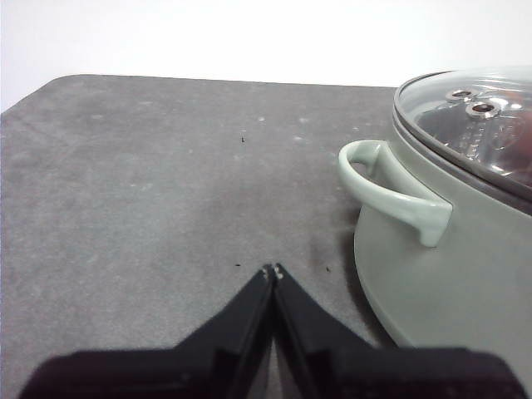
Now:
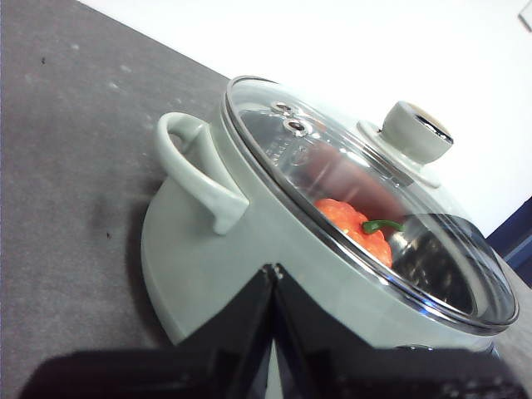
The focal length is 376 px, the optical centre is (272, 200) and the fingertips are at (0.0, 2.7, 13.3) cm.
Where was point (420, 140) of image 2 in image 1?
out of view
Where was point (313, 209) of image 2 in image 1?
out of view
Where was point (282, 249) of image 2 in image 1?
[510, 249]
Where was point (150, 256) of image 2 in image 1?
[369, 281]
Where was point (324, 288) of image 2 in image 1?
out of view
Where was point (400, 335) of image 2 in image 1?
out of view
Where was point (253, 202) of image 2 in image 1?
[457, 205]
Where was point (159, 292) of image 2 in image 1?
[387, 315]
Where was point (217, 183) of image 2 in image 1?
[410, 196]
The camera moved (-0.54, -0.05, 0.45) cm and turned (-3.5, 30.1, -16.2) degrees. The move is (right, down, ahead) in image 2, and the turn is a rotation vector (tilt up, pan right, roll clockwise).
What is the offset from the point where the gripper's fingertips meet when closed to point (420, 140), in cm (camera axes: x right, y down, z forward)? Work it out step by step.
Same point in image 1: out of view, so can't triangulate
Estimated depth ≈ 23.5 cm
Right of the camera = (x - centre x) · depth / focal length = (420 - 272) · 23.5 / 376 = 9.2 cm
Down from the camera = (y - centre y) · depth / focal length = (140 - 200) · 23.5 / 376 = -3.8 cm
From the fingertips = (right, down, depth) - fingertips = (9.2, -3.8, 23.5) - (0.0, 2.7, 13.3) = (9.2, -6.5, 10.2) cm
Would the fingertips close on that exact spot? no
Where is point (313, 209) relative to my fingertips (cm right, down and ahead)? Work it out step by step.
Same point in image 1: out of view, so can't triangulate
Estimated depth ≈ 17.0 cm
Right of the camera = (x - centre x) · depth / focal length = (313 - 272) · 17.0 / 376 = 1.9 cm
Down from the camera = (y - centre y) · depth / focal length = (209 - 200) · 17.0 / 376 = 0.4 cm
From the fingertips = (right, down, depth) - fingertips = (1.9, 0.4, 17.0) - (0.0, 2.7, 13.3) = (1.9, -2.3, 3.7) cm
Would the fingertips close on that exact spot? no
